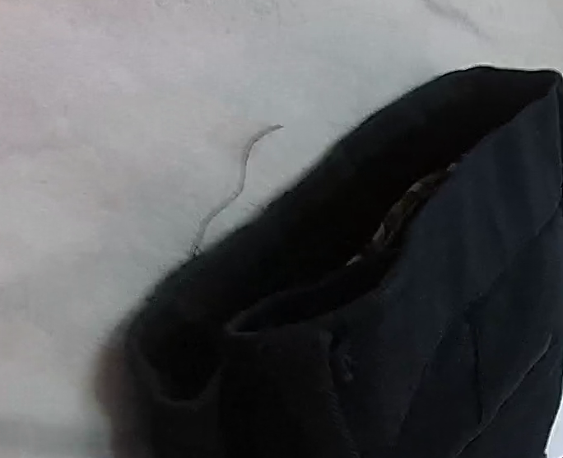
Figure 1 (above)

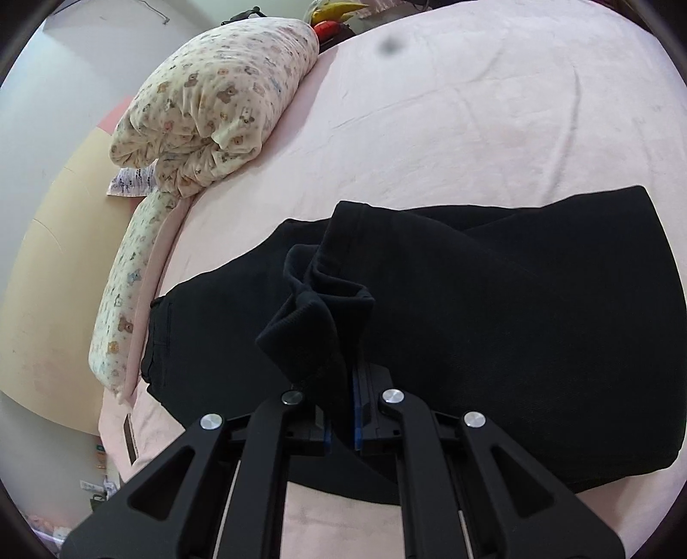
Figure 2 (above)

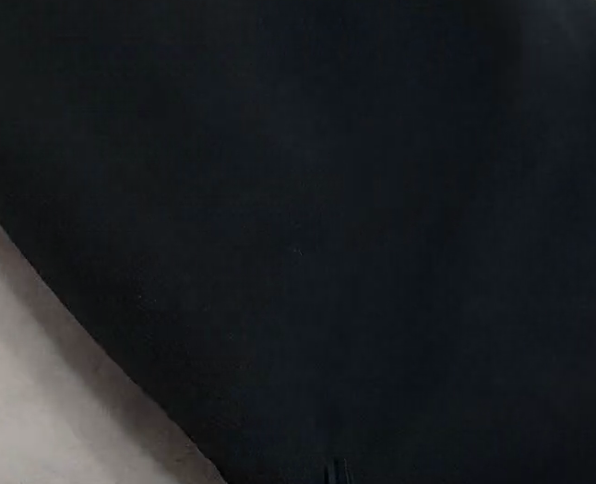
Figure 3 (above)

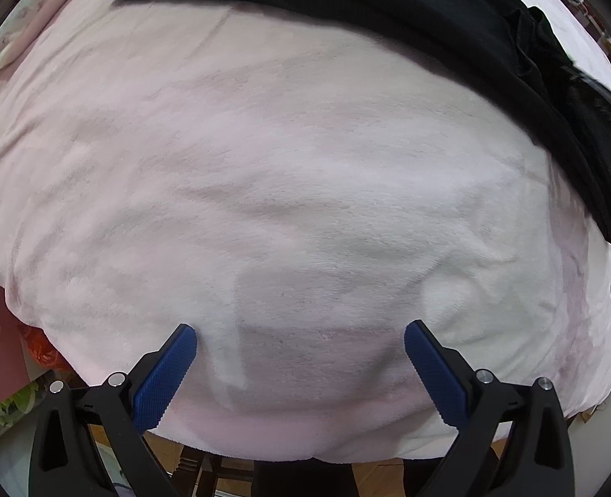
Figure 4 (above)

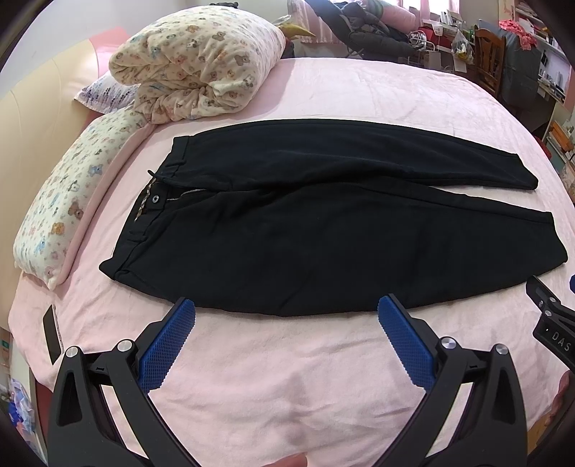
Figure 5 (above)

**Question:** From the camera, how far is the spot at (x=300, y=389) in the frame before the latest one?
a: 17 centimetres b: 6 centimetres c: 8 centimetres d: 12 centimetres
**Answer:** d

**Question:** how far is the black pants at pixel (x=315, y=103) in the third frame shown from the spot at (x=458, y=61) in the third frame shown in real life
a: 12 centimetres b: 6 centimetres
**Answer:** b

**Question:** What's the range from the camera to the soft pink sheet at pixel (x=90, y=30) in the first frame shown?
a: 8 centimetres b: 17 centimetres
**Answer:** a

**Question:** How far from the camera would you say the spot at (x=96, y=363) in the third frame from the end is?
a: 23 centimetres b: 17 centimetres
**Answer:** b

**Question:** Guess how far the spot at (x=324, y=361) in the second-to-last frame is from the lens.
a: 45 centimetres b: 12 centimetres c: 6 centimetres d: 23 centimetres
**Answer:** b

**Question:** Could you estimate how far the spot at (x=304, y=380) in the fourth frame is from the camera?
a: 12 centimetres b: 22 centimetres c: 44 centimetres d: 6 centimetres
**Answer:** a

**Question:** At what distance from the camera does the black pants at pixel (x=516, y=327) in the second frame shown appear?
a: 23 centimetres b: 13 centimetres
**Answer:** b

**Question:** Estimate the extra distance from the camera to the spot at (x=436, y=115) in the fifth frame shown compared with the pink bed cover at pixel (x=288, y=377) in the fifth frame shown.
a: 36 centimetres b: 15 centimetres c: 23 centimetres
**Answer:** a

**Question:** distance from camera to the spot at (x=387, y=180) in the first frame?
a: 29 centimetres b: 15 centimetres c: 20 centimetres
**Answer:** b

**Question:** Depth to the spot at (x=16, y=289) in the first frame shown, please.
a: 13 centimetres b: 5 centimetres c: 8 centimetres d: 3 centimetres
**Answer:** c

